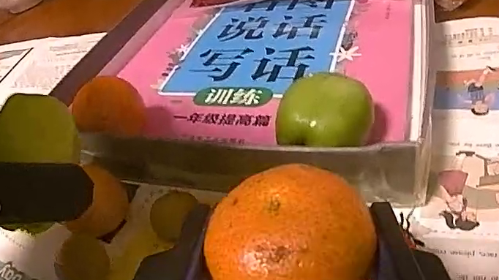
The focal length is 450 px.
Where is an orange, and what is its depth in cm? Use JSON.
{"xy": [291, 236], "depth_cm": 9.1}
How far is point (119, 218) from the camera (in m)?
0.21
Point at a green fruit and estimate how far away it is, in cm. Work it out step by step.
Location: (324, 107)
Endpoints: (278, 109), (373, 109)
Apparent size = 373 - 278 = 95 px
True size ≈ 4.3 cm
Depth = focal length · true size / apparent size = 450 · 4.3 / 95 = 20.4 cm
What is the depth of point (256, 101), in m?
0.27
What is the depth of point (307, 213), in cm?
9.4
